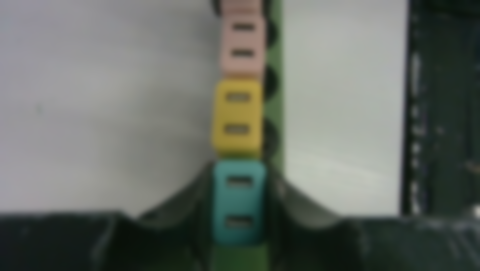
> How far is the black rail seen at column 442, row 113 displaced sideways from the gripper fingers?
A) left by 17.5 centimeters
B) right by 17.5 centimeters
B) right by 17.5 centimeters
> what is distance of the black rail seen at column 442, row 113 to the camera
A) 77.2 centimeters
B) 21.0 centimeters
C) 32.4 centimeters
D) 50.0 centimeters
B) 21.0 centimeters
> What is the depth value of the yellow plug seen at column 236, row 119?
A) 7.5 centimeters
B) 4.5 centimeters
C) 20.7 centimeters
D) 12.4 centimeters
D) 12.4 centimeters
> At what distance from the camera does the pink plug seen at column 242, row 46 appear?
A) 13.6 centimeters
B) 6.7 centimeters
A) 13.6 centimeters
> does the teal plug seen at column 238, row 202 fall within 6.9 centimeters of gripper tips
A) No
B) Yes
B) Yes
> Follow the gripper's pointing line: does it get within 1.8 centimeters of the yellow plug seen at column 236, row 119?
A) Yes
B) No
B) No
